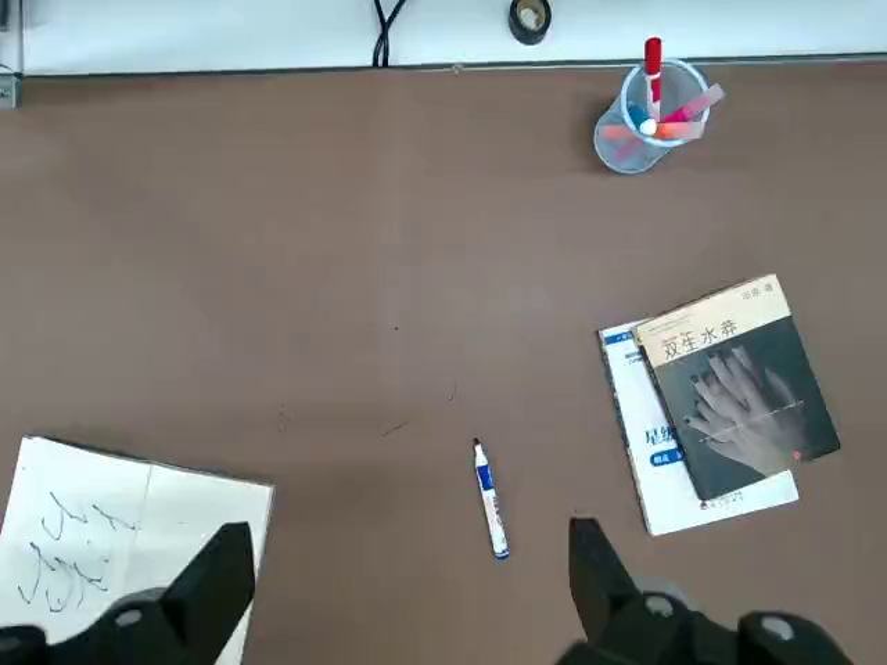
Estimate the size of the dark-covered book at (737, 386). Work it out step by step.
True span: about 20.6 cm
Opposite edges: (703, 300), (772, 473)
Span in pixels = sqrt((772 - 703)^2 + (473 - 300)^2) = 186 px
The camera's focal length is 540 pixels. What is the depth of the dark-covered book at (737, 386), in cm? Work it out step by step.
Depth = focal length * true span / span in pixels = 540 * 20.6 / 186 = 59.8 cm
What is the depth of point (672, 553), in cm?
60.6
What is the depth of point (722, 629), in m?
0.10
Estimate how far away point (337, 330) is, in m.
0.61
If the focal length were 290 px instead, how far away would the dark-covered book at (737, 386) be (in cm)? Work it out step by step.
Depth = focal length * true span / span in pixels = 290 * 20.6 / 186 = 32.1 cm
